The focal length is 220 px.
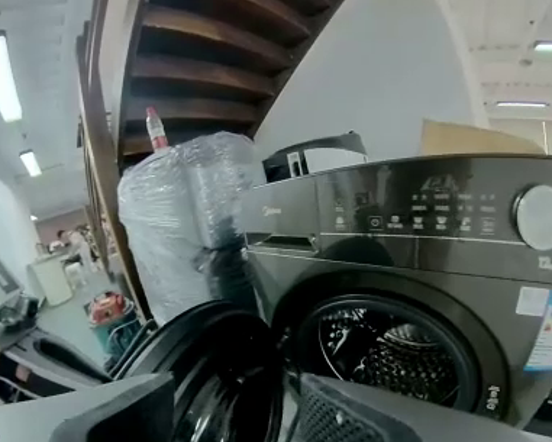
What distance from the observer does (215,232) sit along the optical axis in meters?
0.751

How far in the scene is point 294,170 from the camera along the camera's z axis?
1342 millimetres

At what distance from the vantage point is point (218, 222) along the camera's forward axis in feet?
2.484

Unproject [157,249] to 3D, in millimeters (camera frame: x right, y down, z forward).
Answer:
(-467, 101, 778)

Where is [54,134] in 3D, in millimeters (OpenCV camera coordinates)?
(-3072, -1498, 2217)

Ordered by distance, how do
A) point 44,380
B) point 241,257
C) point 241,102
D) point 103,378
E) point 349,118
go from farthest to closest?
point 241,102 > point 349,118 > point 241,257 > point 103,378 > point 44,380

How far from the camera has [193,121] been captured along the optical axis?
1.525m

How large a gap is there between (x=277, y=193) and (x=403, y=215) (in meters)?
0.209

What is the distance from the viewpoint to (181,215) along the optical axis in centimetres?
73.3

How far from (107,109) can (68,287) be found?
2936 millimetres

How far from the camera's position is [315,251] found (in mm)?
364

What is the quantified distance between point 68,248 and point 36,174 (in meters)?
1.572

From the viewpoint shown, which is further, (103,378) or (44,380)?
(103,378)

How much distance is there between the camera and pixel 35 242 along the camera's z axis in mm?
2723

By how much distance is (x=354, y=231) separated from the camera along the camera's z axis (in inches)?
12.29

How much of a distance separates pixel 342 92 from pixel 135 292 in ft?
6.704

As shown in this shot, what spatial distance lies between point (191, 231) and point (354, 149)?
100.0cm

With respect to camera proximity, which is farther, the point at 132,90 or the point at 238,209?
the point at 132,90

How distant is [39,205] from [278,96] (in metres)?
4.765

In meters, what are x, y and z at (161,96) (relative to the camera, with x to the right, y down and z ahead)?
(-0.695, -0.849, 1.266)

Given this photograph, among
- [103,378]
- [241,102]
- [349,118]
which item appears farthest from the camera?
[241,102]

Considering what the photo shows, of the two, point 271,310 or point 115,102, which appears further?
point 115,102

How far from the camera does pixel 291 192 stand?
37.7 cm
